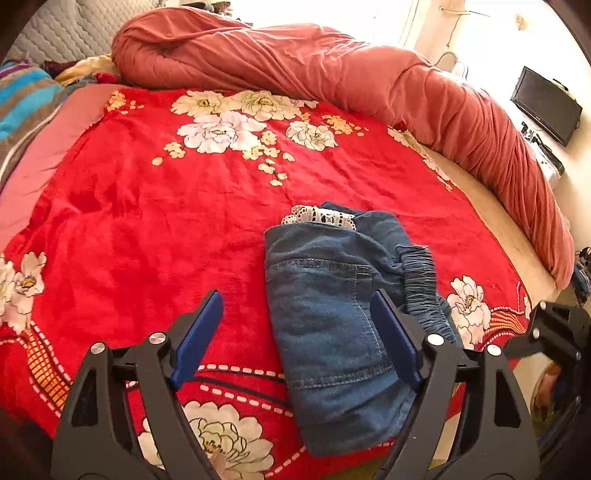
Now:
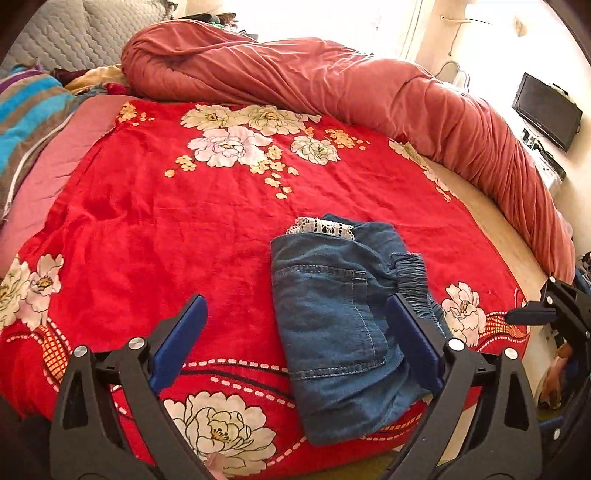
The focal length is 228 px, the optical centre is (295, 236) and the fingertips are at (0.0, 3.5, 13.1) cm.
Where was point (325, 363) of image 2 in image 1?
[327, 370]
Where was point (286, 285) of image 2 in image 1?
[282, 282]
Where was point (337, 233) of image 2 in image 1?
[337, 223]
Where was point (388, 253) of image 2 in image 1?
[392, 245]
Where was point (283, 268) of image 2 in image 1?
[278, 263]
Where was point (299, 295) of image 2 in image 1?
[296, 294]
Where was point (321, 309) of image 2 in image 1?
[321, 308]
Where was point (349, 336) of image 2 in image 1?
[353, 339]
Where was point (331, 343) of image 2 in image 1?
[333, 347]
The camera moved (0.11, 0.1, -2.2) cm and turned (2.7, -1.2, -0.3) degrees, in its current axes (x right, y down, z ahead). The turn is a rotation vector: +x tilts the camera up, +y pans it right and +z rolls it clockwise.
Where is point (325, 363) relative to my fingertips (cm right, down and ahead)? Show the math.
Same point in image 1: (327, 370)
Lens distortion: large, but it has little effect on this depth
Corrected for the turn = (327, 370) rotated by (-2.7, 1.2, 0.3) degrees = (332, 386)
Shift in y = 386 - 363 = 23 px
Pixels from centre = 386 - 236 = 150 px
Depth = (focal length * move down - pixels from centre * move ahead) / shift = (228 * 0.1 - 150 * (-2.2)) / 23 = (22.8 - (-330)) / 23 = 352.8 / 23 = 15.3 cm
Right of the camera ≈ 2.3 cm
Down from the camera ≈ 9.7 cm
From the fingertips = (right, down, depth) - fingertips = (2.3, 9.7, 15.3) - (0.0, 3.5, 13.1) = (2.3, 6.2, 2.2) cm
Between the fingers? no
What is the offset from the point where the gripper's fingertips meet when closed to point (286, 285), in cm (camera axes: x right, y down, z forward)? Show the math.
Same point in image 1: (282, 282)
Lens distortion: small
Corrected for the turn = (282, 282) rotated by (-2.7, 1.2, 0.3) degrees = (286, 293)
Shift in y = 293 - 285 = 8 px, too small to triangulate
Depth ≈ 19.4 cm
Right of the camera = (x - centre x) * depth / focal length = (286 - 295) * 19.4 / 228 = -0.8 cm
Down from the camera = (y - centre y) * depth / focal length = (285 - 236) * 19.4 / 228 = 4.2 cm
From the fingertips = (right, down, depth) - fingertips = (-0.8, 4.2, 19.4) - (0.0, 3.5, 13.1) = (-0.8, 0.7, 6.3) cm
Between the fingers? no
